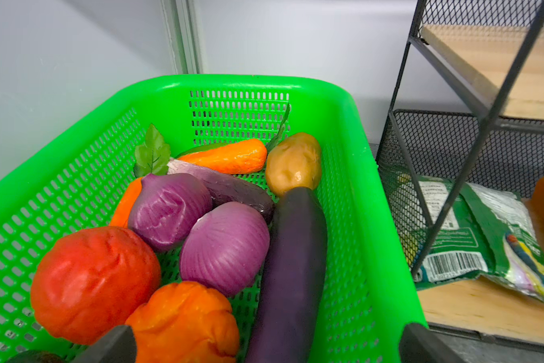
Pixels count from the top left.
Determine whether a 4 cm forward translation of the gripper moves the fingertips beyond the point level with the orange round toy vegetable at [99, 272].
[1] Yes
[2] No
2
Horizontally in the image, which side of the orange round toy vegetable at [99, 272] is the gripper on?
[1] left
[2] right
2
